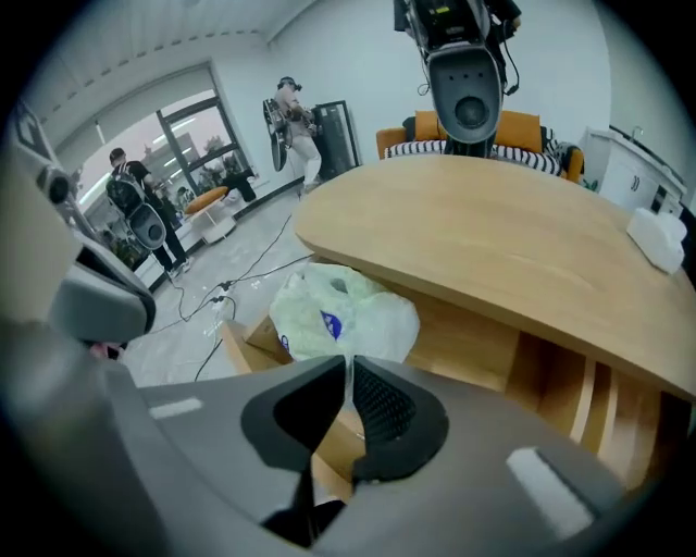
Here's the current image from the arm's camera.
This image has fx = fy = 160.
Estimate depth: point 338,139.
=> about 184.2 centimetres
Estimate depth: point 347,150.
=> about 197.2 centimetres
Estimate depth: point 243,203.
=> about 212.6 centimetres
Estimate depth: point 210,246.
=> about 168.6 centimetres
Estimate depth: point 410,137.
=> about 142.7 centimetres
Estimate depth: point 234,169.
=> about 207.5 centimetres
